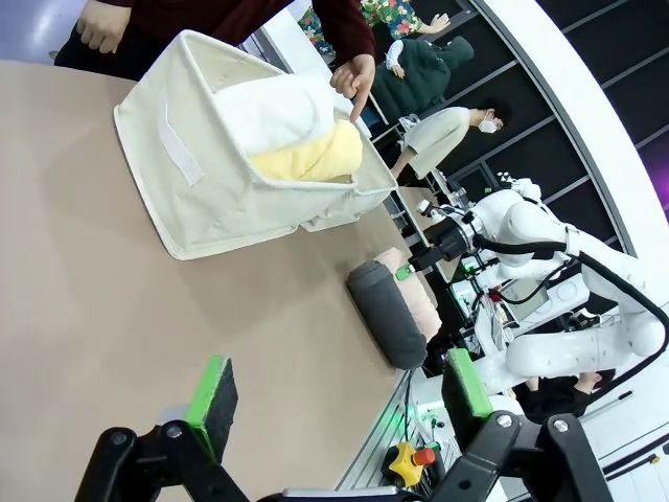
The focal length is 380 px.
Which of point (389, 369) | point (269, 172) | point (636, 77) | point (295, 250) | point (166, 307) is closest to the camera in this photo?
point (166, 307)

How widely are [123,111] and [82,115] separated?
0.174 ft

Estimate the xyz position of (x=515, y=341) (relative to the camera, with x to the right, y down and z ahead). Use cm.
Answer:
(45.6, 21.2, 86.2)

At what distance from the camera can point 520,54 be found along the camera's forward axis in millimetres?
3311

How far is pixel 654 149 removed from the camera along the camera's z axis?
282.1cm

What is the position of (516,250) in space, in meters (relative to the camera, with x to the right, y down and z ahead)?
(0.369, -0.013, 0.707)

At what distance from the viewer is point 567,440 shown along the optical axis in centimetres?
8.2

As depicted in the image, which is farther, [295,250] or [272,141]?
[295,250]

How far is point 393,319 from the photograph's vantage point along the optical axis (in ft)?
2.086

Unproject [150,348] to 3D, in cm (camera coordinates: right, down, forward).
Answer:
(-16.1, 8.1, 30.0)

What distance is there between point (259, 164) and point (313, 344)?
0.811ft

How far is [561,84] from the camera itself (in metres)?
3.168

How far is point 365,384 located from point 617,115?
13.453ft

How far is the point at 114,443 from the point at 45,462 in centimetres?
18.4

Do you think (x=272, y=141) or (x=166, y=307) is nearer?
(x=166, y=307)

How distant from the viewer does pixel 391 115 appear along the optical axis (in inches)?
98.10

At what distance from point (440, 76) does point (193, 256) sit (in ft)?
8.017

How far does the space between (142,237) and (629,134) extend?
4.346 metres

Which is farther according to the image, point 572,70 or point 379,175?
point 572,70

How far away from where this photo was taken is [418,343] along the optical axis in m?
0.639

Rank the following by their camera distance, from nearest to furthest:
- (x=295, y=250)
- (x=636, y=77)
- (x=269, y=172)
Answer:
(x=269, y=172) → (x=295, y=250) → (x=636, y=77)

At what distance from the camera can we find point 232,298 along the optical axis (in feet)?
1.386

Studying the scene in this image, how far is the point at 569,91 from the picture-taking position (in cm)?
315.0
